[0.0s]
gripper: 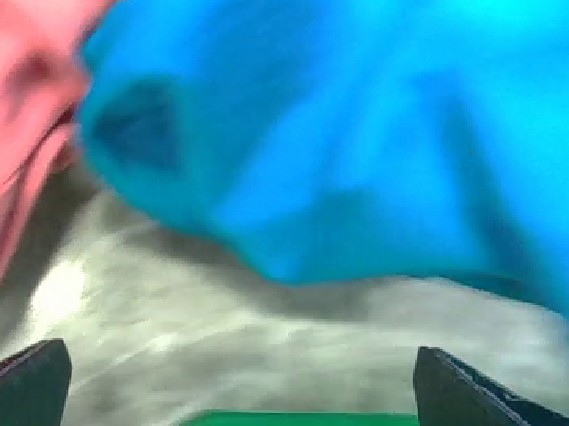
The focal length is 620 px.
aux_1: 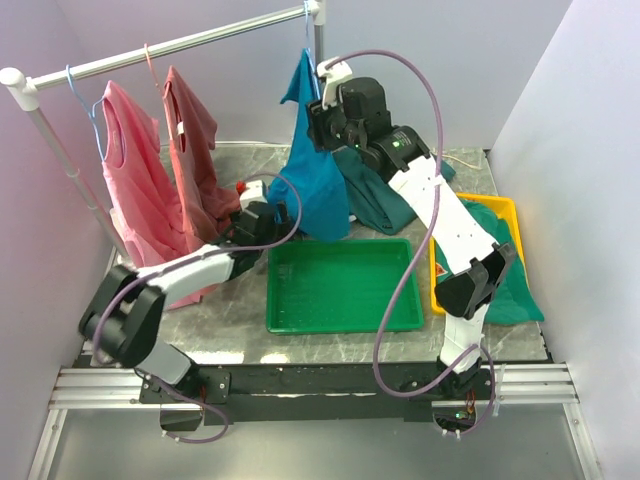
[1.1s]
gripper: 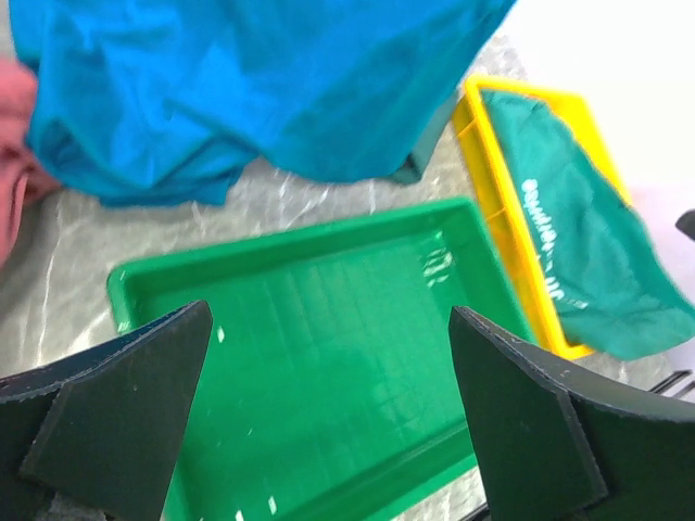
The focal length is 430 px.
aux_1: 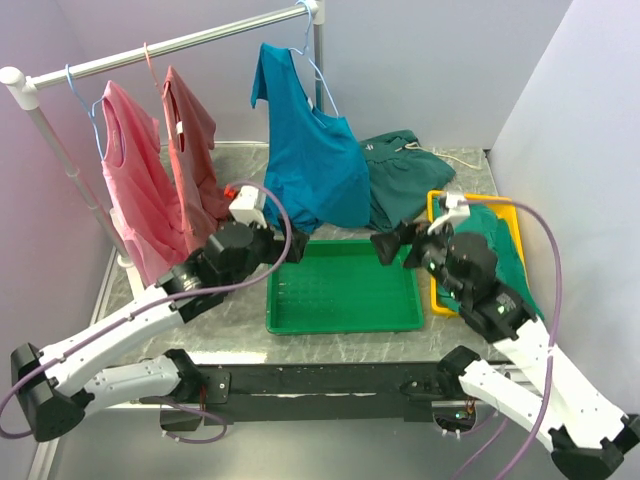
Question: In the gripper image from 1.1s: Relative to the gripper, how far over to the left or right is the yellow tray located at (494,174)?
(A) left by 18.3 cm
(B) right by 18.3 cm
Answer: (B) right by 18.3 cm

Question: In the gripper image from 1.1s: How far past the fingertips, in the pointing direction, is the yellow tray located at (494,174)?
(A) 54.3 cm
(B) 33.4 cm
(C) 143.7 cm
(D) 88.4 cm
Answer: (B) 33.4 cm

